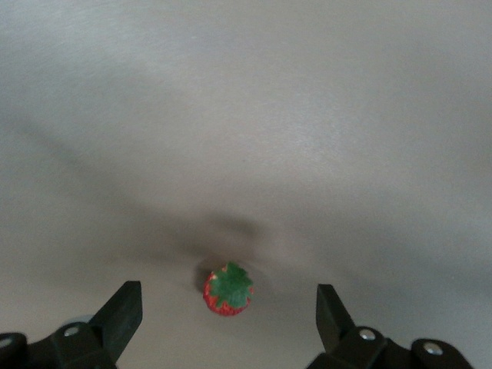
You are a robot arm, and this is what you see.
Input: What does the tiny red green-capped strawberry measure across, in cm?
Output: 3.0
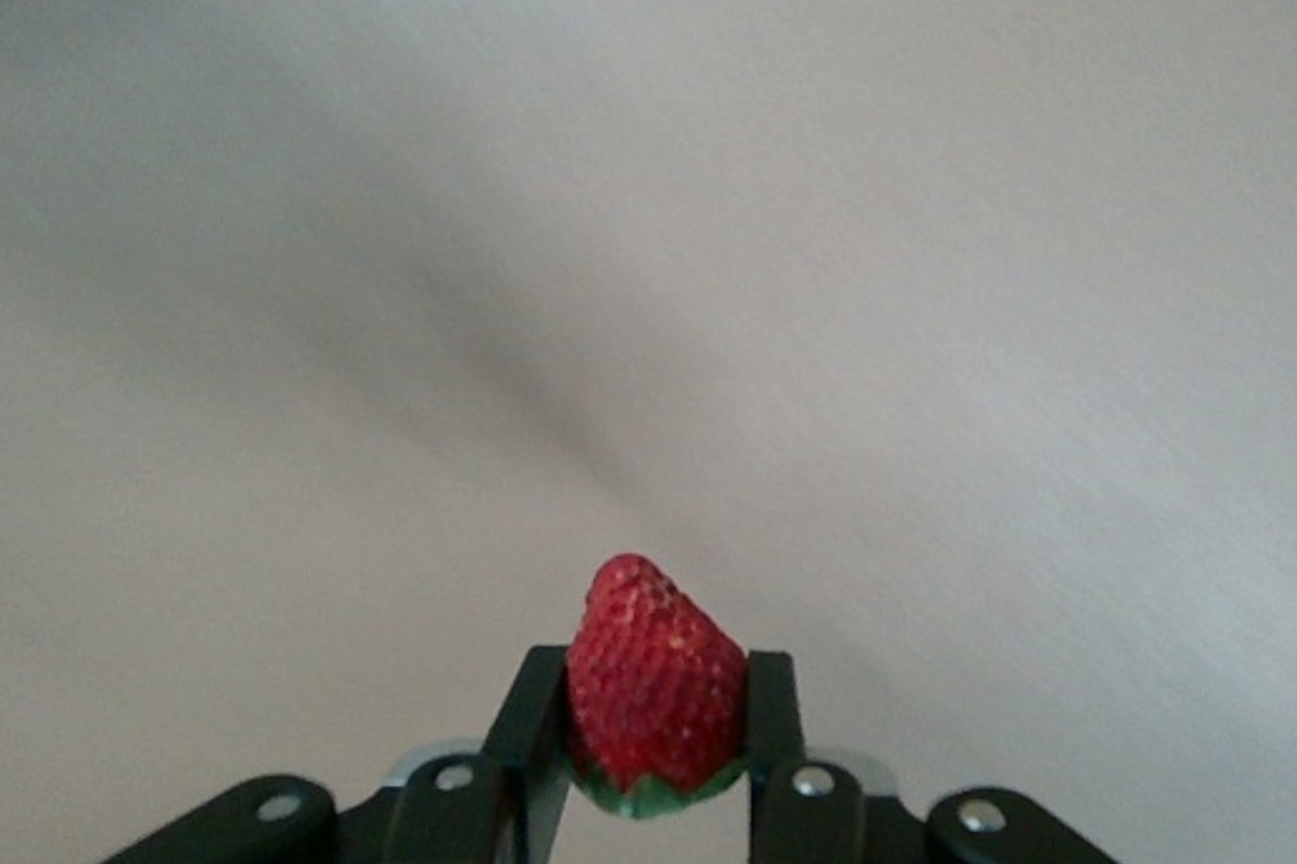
Input: What does the red strawberry measure across, in cm?
Output: 2.7
